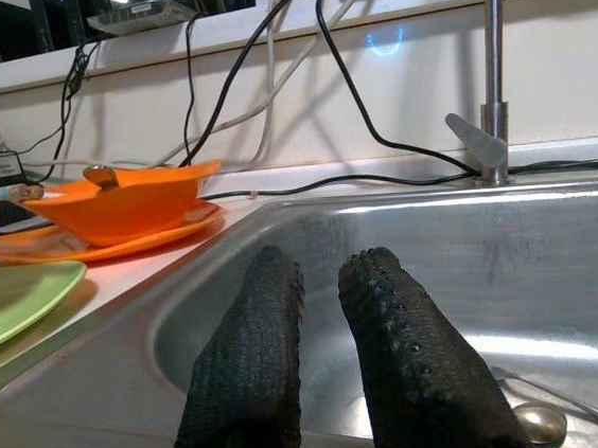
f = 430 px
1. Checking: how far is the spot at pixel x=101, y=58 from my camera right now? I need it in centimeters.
Somewhere near 61.3 centimeters.
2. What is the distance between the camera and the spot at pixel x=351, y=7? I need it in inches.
Maybe 19.8 inches.
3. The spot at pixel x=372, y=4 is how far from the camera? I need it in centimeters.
49.8 centimeters from the camera.
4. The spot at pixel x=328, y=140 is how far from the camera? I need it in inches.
The depth is 23.1 inches.
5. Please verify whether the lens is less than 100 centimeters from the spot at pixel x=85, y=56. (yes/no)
yes
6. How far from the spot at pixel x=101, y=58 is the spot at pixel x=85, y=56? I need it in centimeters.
About 2.0 centimeters apart.
